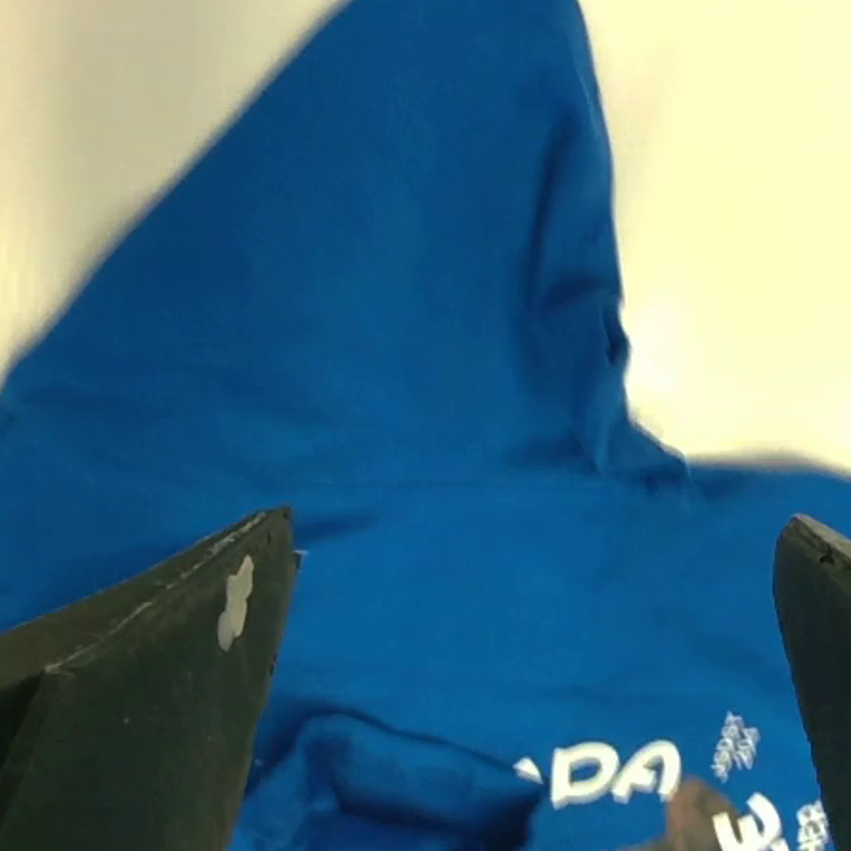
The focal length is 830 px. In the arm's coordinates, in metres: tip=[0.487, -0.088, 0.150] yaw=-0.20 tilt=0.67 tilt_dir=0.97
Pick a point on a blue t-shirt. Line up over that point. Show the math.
Blue t-shirt: pixel (335, 345)
Spot straight below the gripper: (411, 391)
Gap right in the picture ≈ -0.024 m
Gap up in the picture ≈ 0.016 m
Picture right, in the arm's axes = (cos(yaw), sin(yaw)) = (cos(-0.20), sin(-0.20)) = (0.980, -0.199)
Picture up, in the arm's axes = (-sin(yaw), cos(yaw)) = (0.199, 0.980)
Move = gap right · picture right + gap up · picture up = -0.024 · (0.980, -0.199) + 0.016 · (0.199, 0.980) = (-0.020, 0.020) m
Target = tip + move = (0.487, -0.088) + (-0.020, 0.020) = (0.467, -0.068) m
Distance to move = √((-0.020)² + 0.020²) = 0.028 m
Already lined up (within 0.02 m)? 0.028 ≥ 0.02, so no
